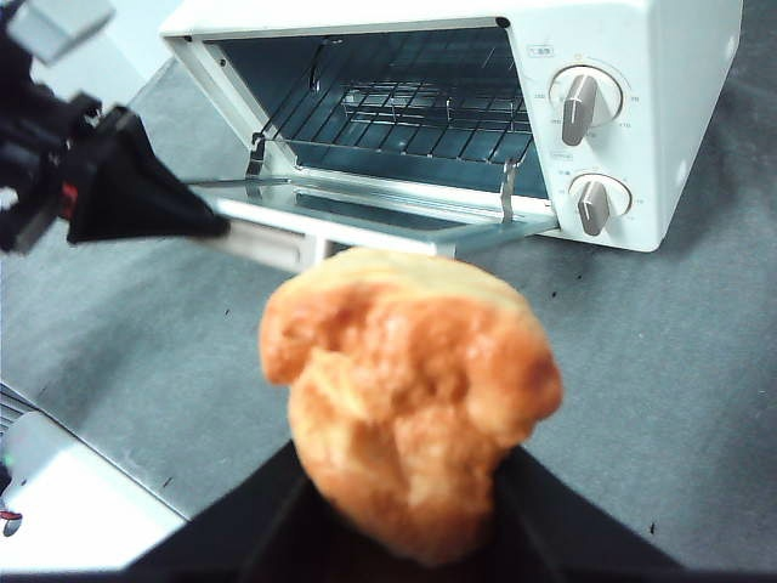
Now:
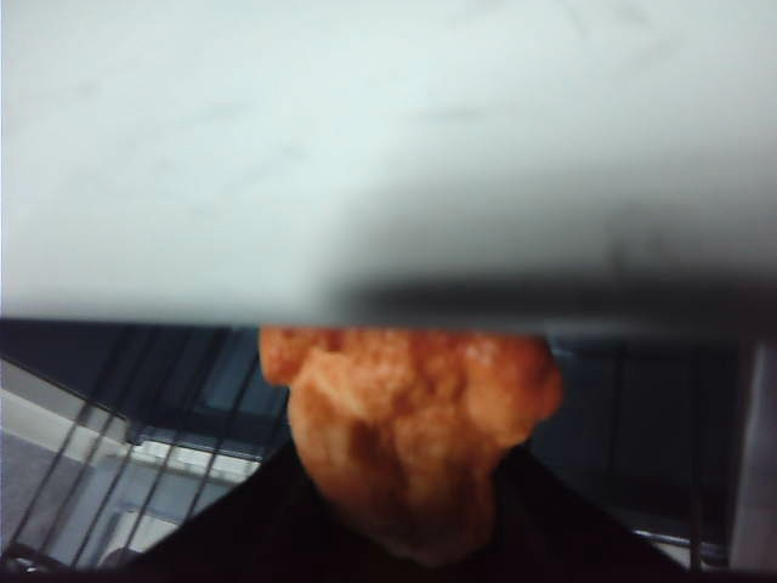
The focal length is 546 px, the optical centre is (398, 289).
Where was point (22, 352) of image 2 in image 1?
[259, 99]
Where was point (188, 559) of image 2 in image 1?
on the gripper
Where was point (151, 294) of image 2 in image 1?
[393, 20]
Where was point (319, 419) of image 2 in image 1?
moved
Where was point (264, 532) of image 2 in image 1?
on the gripper
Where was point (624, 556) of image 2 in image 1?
on the gripper
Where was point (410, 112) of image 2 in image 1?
out of view
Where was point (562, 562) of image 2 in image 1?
on the gripper
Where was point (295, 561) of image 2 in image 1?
on the gripper
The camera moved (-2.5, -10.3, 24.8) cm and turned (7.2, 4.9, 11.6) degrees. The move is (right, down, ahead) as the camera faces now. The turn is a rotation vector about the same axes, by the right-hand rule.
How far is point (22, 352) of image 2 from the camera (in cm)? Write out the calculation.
In image 1: (259, 99)
Lens distortion: small
With the camera's turn undone = (259, 99) rotated by (-7.2, -4.9, -11.6) degrees = (185, 204)
Shift in x = 185 − 22 = 163 px
Pixels from centre = 185 − 398 = -213 px
Depth = (focal length × move right − pixels from centre × move ahead) / shift = (546 × (-2.5) − (-213) × 24.8) / 163 = (-1365 − (-5282.4)) / 163 = 3917.4 / 163 = 24.0 cm
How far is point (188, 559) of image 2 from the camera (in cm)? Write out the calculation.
In image 1: it moves with the camera, so can't triangulate
Estimated depth ≈ 6.8 cm
